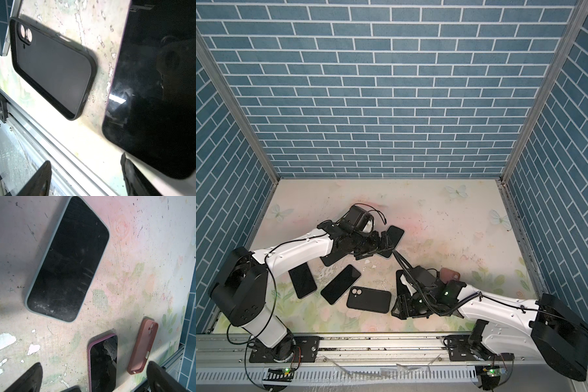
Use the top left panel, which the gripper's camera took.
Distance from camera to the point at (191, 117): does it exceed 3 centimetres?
yes
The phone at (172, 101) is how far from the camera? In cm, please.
Roughly 7.7 centimetres from the viewpoint.
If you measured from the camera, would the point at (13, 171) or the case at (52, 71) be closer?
The case at (52, 71), I think.
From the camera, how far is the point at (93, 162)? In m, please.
Estimated at 0.135 metres.
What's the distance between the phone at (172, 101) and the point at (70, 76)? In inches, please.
My estimate is 3.6 inches.
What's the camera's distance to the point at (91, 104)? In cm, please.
It's roughly 11.7 centimetres from the lens.
